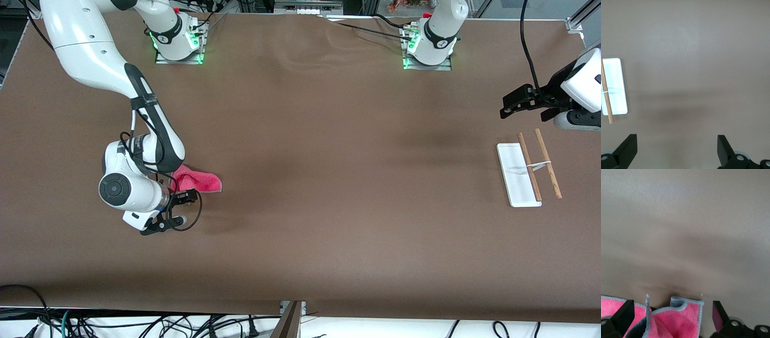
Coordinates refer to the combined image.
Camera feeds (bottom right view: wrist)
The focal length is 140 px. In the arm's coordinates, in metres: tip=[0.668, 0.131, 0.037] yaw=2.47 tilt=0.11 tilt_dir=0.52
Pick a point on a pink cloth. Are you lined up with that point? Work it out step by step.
Pink cloth: at (672, 318)
Going straight down, the gripper lands at: (677, 288)
Gap right in the image ≈ -0.006 m
Gap up in the image ≈ -0.037 m
Image right, in the arm's axes = (cos(yaw), sin(yaw)) = (cos(2.47), sin(2.47)) = (-0.783, 0.622)
Image up, in the arm's axes = (-sin(yaw), cos(yaw)) = (-0.622, -0.783)
Move = gap right · image right + gap up · image up = -0.006 · (-0.783, 0.622) + (-0.037) · (-0.622, -0.783) = (0.028, 0.025) m
Target = tip + move = (0.668, 0.131) + (0.028, 0.025) = (0.696, 0.156) m
Length of the move = √(0.028² + 0.025²) = 0.038 m
Lined up (within 0.02 m)? 0.038 ≥ 0.02, so no
